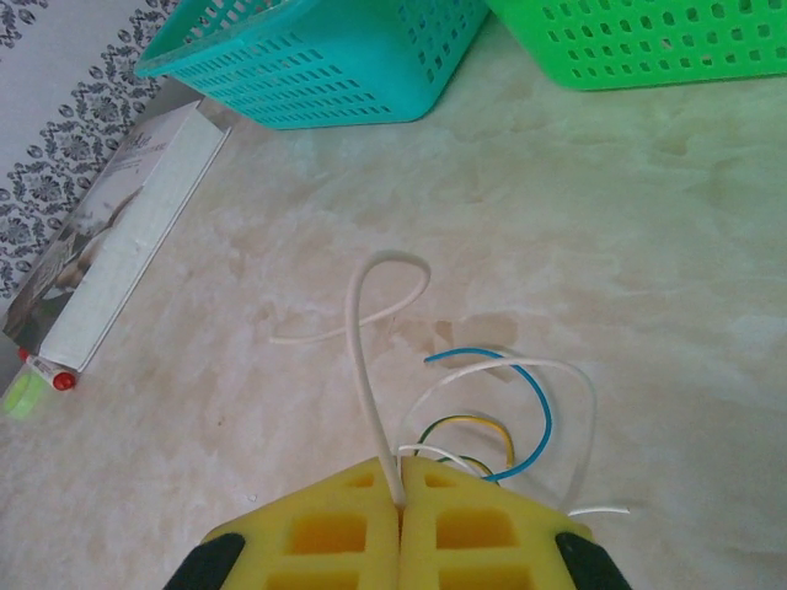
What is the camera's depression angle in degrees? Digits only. 43
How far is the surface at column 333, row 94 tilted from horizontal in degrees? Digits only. 76
